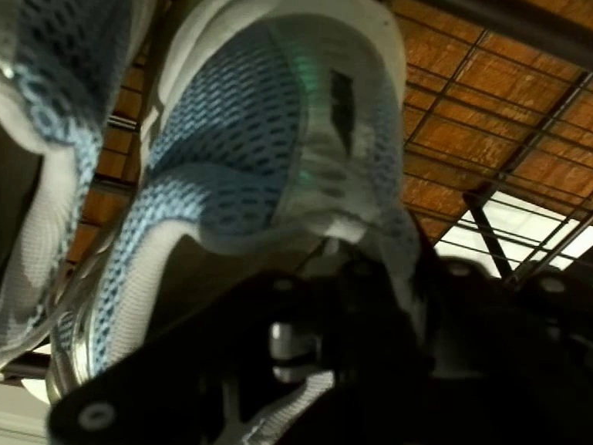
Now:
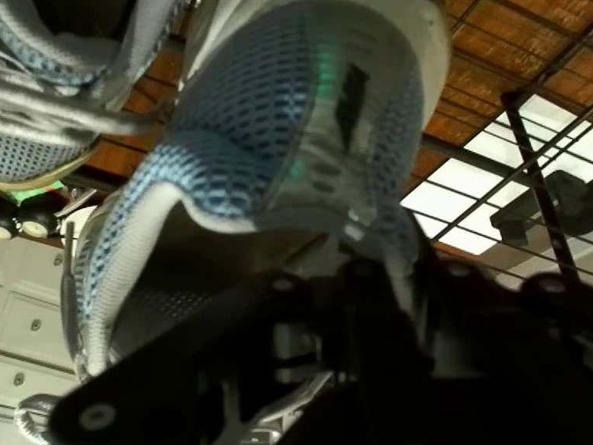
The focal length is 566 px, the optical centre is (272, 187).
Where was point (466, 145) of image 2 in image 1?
[436, 245]
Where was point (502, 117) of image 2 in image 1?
[467, 216]
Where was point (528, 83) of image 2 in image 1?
[489, 181]
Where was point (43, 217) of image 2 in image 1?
hidden
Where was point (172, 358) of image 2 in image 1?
on the gripper
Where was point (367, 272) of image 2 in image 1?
on the gripper
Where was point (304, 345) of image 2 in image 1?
on the gripper
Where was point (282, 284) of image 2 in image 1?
on the gripper
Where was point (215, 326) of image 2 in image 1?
on the gripper
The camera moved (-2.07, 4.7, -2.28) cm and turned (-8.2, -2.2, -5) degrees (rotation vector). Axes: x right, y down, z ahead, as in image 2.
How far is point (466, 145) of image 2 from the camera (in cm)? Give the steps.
Match in image 1: (436, 245)
Lens distortion: small
Without the rotation = (436, 245) rotated by (8.2, 2.2, 5) degrees = (457, 179)
Parallax in y = 179 − 145 = 34 px
Pixels from centre = 179 − 187 = -8 px
Depth = (focal length × move down − pixels from centre × move ahead) ÷ parallax = (566 × 4.7 − (-8) × (-2.28)) ÷ 34 = (2660.2 − 18.24) ÷ 34 = 2641.96 ÷ 34 = 77.7 cm
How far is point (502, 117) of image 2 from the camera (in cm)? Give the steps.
Match in image 1: (467, 216)
Lens distortion: small
Without the rotation = (467, 216) rotated by (8.2, 2.2, 5) degrees = (492, 153)
Parallax in y = 153 − 117 = 36 px
Pixels from centre = 153 − 187 = -34 px
Depth = (focal length × move down − pixels from centre × move ahead) ÷ parallax = (566 × 4.7 − (-34) × (-2.28)) ÷ 36 = (2660.2 − 77.52) ÷ 36 = 2582.68 ÷ 36 = 71.7 cm
